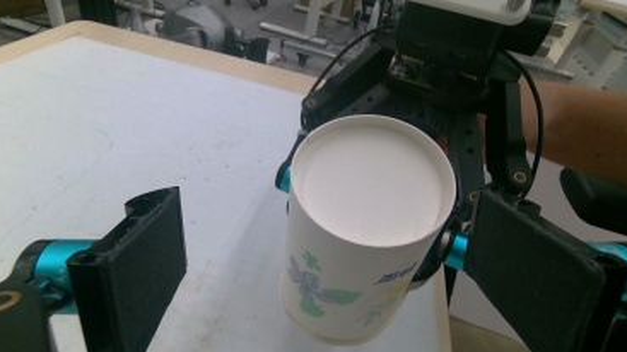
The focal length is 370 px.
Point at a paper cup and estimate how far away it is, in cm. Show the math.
Location: (373, 178)
Opposite edges: (290, 191), (421, 262)
Span in pixels = sqrt((421 - 290)^2 + (262 - 191)^2) = 149 px
Physical span ≈ 4.8 cm
Distance = focal length * physical span / span in pixels = 370 * 4.8 / 149 = 11.9 cm
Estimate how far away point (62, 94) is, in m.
0.401
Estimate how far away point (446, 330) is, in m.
0.256
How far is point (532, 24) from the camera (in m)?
0.146
